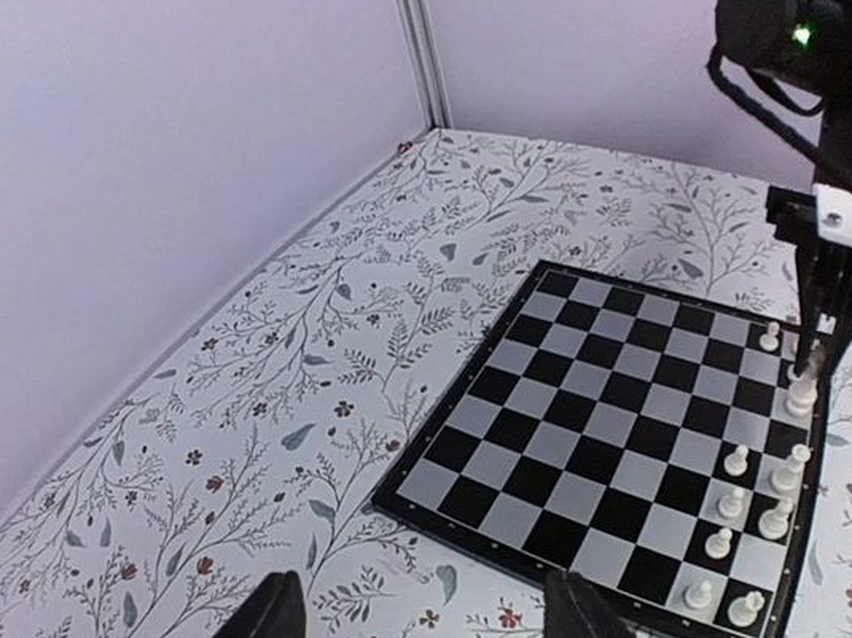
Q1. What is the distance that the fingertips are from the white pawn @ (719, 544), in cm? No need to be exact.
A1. 27

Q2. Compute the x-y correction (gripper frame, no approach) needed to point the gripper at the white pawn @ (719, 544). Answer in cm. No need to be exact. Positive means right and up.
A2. (18, -15)

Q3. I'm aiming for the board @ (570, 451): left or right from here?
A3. right

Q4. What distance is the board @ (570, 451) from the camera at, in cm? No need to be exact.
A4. 35

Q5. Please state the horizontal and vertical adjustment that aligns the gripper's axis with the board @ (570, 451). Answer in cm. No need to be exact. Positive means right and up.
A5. (10, -14)

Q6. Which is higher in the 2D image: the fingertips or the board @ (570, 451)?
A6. the board @ (570, 451)

